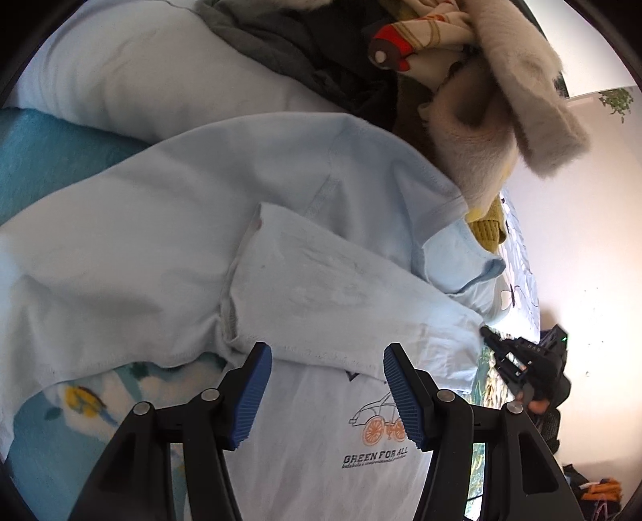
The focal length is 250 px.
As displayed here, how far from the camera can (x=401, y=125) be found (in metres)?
0.17

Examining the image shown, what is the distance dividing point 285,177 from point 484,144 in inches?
5.06

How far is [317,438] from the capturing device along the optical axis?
0.16m

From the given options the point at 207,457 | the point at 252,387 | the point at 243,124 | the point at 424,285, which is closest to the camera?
the point at 207,457

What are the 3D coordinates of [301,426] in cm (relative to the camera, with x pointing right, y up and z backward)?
(-1.6, -10.4, -15.1)

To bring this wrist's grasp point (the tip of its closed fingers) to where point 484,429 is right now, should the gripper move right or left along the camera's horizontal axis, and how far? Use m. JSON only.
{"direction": "right", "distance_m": 0.053}

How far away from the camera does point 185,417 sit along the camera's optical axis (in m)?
0.06

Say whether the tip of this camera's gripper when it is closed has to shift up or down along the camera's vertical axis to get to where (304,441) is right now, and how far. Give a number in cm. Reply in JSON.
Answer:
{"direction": "down", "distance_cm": 8.3}

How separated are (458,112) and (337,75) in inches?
4.28

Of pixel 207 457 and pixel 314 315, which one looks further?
pixel 314 315

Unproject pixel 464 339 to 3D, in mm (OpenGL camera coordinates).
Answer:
(183, -81, -280)

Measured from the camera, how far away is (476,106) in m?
0.10

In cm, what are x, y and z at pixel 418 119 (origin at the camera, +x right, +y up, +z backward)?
(7.2, 12.1, -15.2)

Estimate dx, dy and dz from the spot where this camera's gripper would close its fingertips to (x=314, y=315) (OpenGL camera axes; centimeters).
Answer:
(-0.6, 1.0, -2.9)

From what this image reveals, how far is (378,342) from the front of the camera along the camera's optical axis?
194 millimetres

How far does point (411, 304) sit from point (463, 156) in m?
0.14

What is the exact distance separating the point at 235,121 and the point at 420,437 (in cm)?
17.1

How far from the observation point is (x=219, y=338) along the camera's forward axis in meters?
0.12

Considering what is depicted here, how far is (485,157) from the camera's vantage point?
12.2 cm

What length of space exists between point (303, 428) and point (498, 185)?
0.23m

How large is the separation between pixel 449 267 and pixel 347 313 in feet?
0.42

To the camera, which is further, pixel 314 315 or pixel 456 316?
pixel 456 316

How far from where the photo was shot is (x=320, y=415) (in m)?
0.16

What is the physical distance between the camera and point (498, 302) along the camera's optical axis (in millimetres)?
346

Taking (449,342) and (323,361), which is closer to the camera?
(323,361)

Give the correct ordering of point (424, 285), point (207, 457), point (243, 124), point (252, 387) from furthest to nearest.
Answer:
point (424, 285), point (243, 124), point (252, 387), point (207, 457)

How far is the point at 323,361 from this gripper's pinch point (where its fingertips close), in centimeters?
3.9
